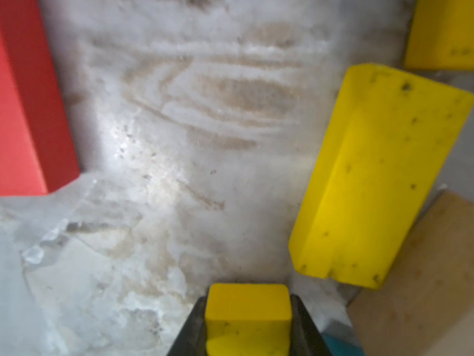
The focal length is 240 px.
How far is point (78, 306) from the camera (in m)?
0.097
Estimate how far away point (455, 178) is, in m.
0.082
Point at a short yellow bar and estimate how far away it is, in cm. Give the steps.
Position in the image: (398, 118)
Opposite edges: (343, 282), (414, 75)
Span in the image = √((414 - 343)² + (282 - 75)²) = 219 px
True span ≈ 5.9 cm
Depth = focal length · true span / span in the image = 240 · 5.9 / 219 = 6.5 cm
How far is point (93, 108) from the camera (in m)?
0.072
